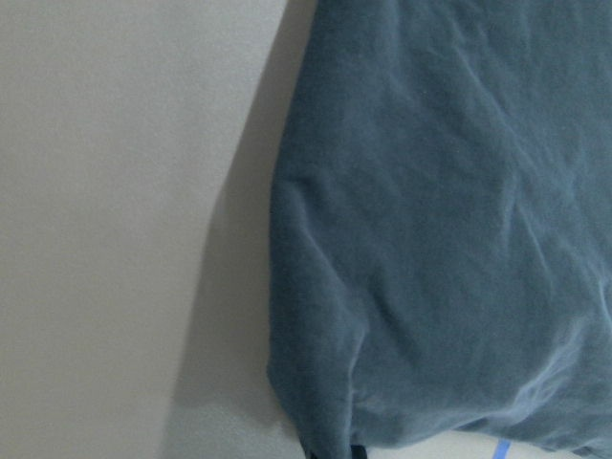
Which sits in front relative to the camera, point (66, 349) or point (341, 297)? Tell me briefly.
Looks like point (66, 349).
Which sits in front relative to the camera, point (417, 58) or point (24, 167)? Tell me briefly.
Looks like point (24, 167).
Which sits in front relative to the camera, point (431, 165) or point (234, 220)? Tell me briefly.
Looks like point (234, 220).
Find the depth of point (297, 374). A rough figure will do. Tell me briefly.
It's about 6 in away.
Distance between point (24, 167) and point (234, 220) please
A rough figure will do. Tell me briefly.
Just about 2 in.
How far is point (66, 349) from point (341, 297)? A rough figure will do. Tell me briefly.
Approximately 3 in.
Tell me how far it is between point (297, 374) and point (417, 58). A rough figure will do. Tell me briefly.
roughly 5 in
